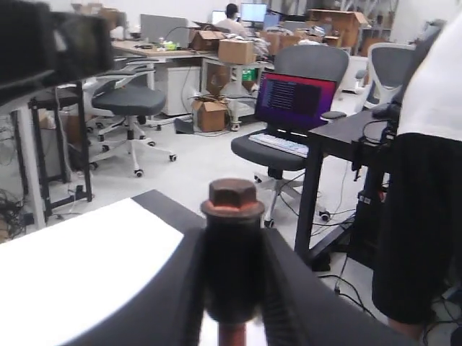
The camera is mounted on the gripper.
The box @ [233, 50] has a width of 0.20m.
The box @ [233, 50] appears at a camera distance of 3.18m.
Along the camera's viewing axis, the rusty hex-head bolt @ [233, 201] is 0.10m out.
